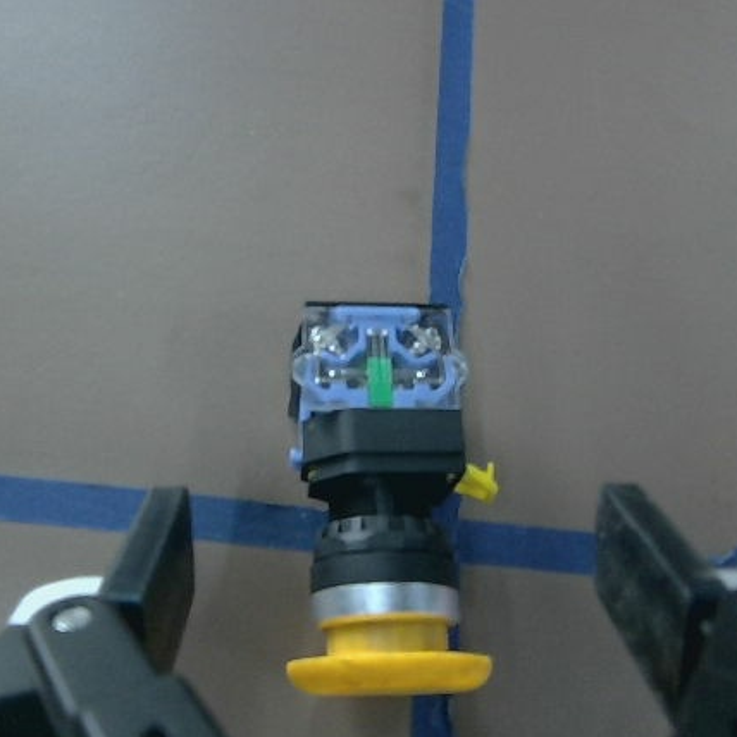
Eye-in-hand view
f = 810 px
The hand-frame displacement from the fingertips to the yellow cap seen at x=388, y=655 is 0 centimetres left, 2 centimetres down and 2 centimetres back.
